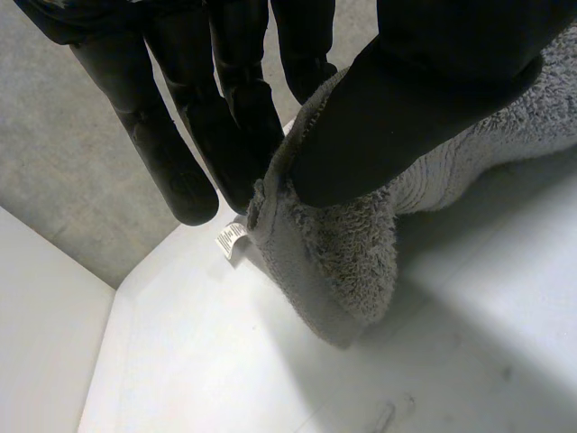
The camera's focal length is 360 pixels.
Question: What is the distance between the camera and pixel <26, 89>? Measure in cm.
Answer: Looks like 54.4 centimeters.

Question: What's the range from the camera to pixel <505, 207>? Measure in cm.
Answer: I'd estimate 19.3 centimeters.

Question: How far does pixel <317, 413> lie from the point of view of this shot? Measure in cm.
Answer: 17.8 centimeters.

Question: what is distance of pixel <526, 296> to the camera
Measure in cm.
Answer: About 15.1 centimeters.

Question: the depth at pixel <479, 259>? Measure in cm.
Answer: 18.0 centimeters or so.

